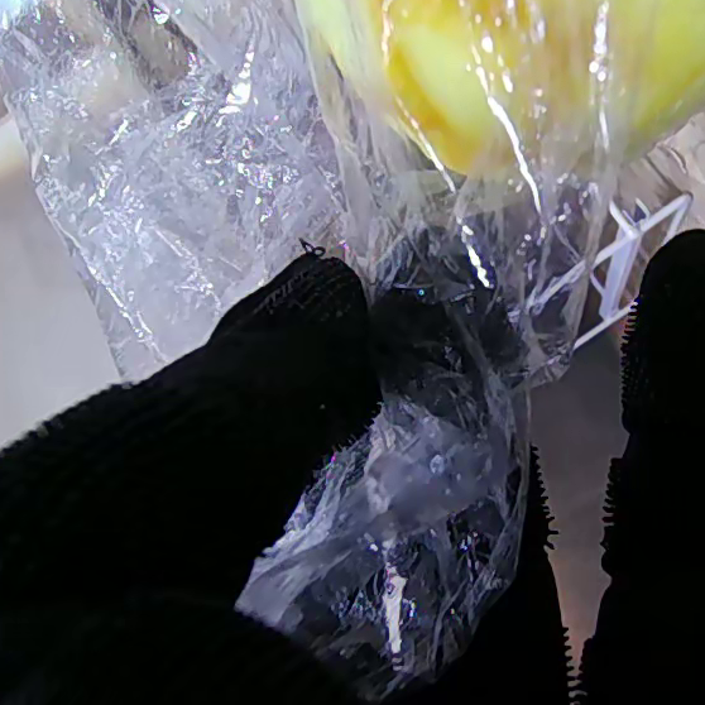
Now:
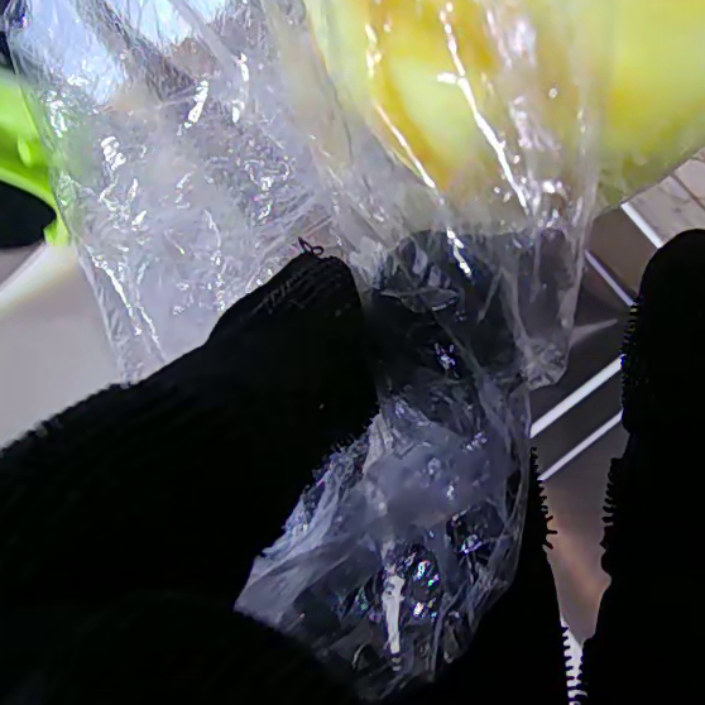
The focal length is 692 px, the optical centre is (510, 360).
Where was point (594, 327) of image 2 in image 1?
hidden
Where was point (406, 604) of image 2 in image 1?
moved
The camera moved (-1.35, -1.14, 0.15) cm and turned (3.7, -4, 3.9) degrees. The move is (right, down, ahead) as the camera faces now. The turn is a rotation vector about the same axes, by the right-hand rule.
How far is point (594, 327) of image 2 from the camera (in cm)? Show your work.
Same point in image 1: hidden, so can't triangulate
Depth by eye ≈ 62.3 cm
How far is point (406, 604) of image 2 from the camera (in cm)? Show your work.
Same point in image 1: it moved, so can't triangulate
Depth by eye ≈ 10.6 cm
